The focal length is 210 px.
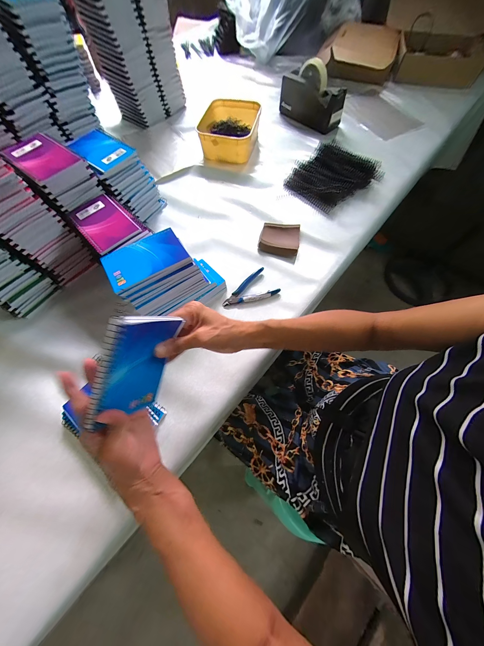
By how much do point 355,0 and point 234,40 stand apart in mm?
488

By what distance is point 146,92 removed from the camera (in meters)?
0.658

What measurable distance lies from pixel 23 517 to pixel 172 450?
0.715 ft

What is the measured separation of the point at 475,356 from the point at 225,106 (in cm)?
89.4

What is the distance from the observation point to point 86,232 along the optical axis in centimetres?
37.9

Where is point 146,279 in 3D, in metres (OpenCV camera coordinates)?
(-0.155, -0.070, 0.348)

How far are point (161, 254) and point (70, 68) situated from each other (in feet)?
1.709

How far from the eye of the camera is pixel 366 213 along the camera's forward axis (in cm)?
54.2

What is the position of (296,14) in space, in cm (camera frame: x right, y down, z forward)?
(19.6, -109.8, 76.3)

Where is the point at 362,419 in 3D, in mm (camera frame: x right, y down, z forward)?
(190, 153, 337)

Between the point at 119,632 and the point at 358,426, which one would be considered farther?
the point at 119,632

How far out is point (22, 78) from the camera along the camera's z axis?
43.1 centimetres

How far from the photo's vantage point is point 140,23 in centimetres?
56.2

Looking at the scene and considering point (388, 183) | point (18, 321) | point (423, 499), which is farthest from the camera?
point (388, 183)

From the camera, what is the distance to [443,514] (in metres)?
0.152

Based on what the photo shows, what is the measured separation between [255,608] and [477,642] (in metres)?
0.205

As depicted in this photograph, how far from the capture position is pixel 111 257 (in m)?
0.360

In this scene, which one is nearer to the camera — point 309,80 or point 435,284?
point 309,80

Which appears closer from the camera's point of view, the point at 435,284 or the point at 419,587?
the point at 419,587

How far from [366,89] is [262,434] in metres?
1.254

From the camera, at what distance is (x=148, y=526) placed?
237mm

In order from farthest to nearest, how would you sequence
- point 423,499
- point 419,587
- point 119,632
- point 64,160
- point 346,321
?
point 119,632 → point 64,160 → point 346,321 → point 423,499 → point 419,587

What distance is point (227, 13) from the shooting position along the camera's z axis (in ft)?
2.819
